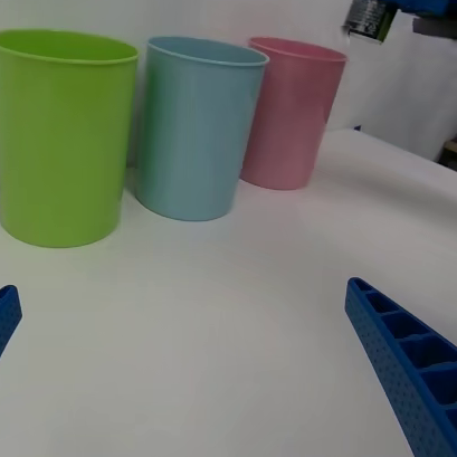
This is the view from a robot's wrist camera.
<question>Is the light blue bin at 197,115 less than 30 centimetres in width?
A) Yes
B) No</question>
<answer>A</answer>
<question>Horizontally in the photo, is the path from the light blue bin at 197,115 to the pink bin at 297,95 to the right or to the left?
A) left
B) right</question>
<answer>B</answer>
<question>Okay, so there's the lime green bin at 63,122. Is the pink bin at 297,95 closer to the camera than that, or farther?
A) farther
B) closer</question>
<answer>A</answer>
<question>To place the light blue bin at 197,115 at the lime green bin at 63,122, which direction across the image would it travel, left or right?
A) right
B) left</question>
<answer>B</answer>
